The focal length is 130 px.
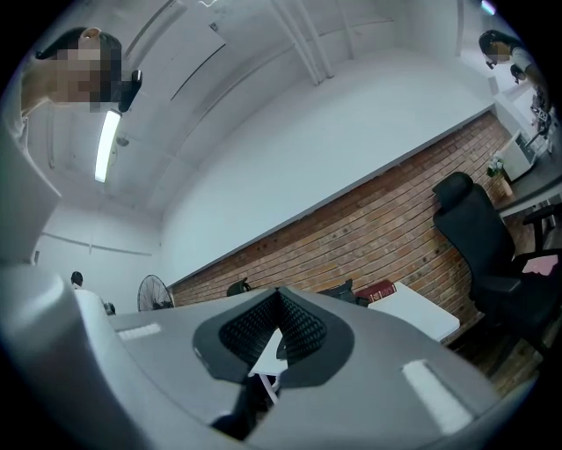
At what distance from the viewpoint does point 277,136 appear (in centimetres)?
114.2

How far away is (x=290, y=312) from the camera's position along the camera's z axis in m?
0.086

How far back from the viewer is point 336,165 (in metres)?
0.821

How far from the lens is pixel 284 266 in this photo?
39.95 inches

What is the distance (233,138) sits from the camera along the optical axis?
1.520 m

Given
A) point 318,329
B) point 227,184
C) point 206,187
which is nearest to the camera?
point 318,329

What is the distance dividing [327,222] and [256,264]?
0.704 metres

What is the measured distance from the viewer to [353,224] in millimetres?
833

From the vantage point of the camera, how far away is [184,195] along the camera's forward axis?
1.954 m

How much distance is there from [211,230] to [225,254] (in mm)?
356

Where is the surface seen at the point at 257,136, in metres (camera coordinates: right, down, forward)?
(-0.263, -0.982, 1.290)

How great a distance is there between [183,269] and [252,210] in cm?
141.5

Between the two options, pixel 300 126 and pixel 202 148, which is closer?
pixel 300 126

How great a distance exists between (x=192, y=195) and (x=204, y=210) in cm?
58.2

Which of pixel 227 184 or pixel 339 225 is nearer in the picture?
pixel 339 225

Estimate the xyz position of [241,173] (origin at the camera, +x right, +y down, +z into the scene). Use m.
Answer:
(-0.403, -0.519, 1.268)

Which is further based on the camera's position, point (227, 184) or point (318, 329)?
point (227, 184)

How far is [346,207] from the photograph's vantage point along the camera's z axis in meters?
0.872

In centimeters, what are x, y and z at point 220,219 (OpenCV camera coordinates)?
(-62.1, -5.3, 128.8)

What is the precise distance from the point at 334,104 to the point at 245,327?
1536 millimetres

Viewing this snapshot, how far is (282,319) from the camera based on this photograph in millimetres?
96

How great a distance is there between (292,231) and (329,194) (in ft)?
1.323

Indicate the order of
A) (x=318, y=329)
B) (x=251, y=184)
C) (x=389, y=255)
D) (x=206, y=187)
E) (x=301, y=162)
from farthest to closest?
(x=206, y=187) → (x=251, y=184) → (x=301, y=162) → (x=389, y=255) → (x=318, y=329)
